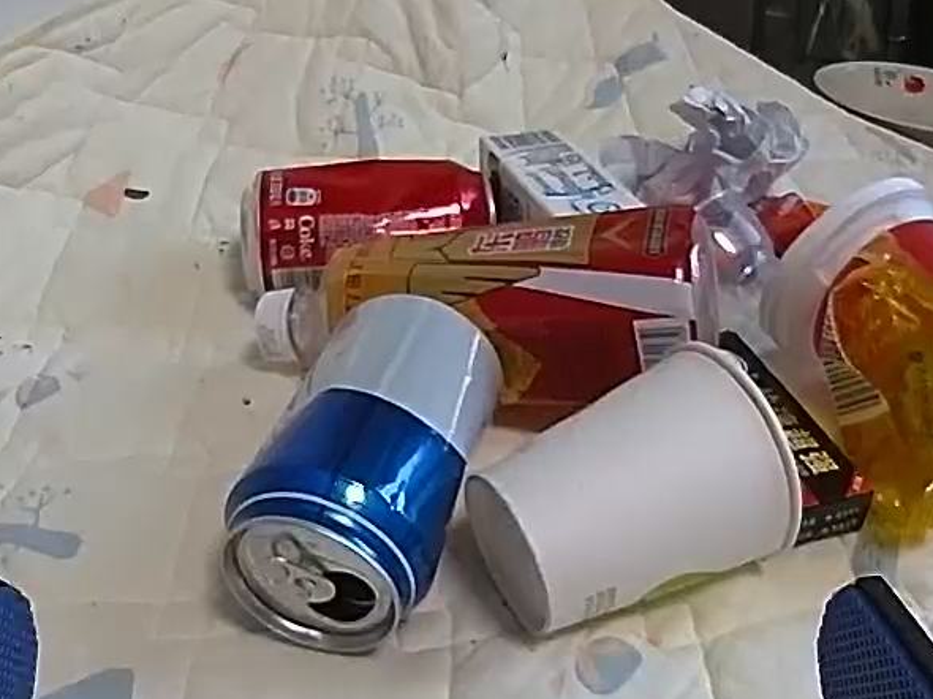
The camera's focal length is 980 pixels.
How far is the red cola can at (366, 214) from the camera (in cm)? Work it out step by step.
True size ≈ 11.3 cm
Edges: (241, 234), (491, 195)
Apparent size = √((491 - 241)² + (234 - 195)²) = 253 px
Depth = focal length · true size / apparent size = 980 · 11.3 / 253 = 43.8 cm
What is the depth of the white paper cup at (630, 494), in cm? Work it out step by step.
True size ≈ 5.9 cm
Edges: (590, 405), (672, 585)
Apparent size = √((672 - 590)² + (585 - 405)²) = 198 px
Depth = focal length · true size / apparent size = 980 · 5.9 / 198 = 29.2 cm
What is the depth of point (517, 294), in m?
0.337
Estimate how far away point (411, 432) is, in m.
0.282
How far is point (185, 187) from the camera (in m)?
0.509
